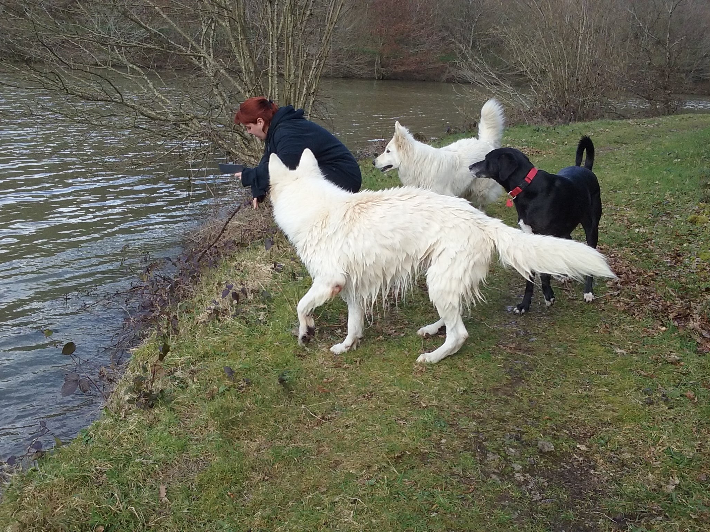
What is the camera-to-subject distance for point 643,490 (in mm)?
3256

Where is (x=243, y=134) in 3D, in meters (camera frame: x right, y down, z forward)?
(-2.02, -2.39, 10.04)

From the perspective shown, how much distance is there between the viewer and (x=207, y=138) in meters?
9.66

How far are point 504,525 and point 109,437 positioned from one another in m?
2.82

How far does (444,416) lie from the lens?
401 centimetres

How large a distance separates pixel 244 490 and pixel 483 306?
3.27 m

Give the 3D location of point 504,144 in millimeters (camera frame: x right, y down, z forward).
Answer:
(4078, -3310, 14826)

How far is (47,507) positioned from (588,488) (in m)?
3.23

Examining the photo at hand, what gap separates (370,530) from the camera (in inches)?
122

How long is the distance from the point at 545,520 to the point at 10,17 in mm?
9522

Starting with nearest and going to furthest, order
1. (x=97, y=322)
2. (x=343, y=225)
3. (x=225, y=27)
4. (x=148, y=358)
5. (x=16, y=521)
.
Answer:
(x=16, y=521)
(x=343, y=225)
(x=148, y=358)
(x=97, y=322)
(x=225, y=27)

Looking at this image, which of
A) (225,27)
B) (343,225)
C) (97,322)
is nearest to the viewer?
(343,225)

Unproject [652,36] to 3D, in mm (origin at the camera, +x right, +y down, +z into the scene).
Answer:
(13409, -10373, 24357)

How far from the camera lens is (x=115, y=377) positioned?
5682 millimetres

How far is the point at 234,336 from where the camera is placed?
17.8ft

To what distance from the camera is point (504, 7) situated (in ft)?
74.4

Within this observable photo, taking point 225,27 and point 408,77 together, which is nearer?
point 225,27

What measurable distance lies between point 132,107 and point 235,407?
649 cm

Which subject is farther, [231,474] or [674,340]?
[674,340]

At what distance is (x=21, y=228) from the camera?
1026 centimetres

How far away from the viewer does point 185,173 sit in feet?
47.1

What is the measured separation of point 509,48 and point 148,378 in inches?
797
